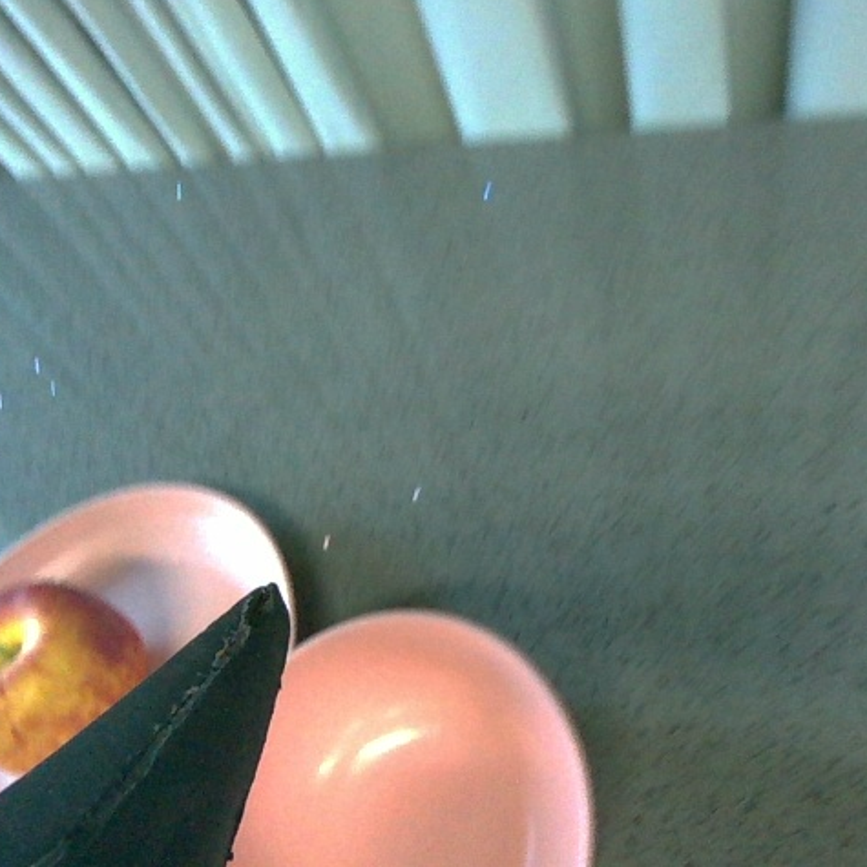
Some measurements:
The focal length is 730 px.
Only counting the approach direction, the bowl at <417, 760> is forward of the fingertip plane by 107 millimeters.
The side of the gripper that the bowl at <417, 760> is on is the left.
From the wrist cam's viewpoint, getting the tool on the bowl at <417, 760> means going down.
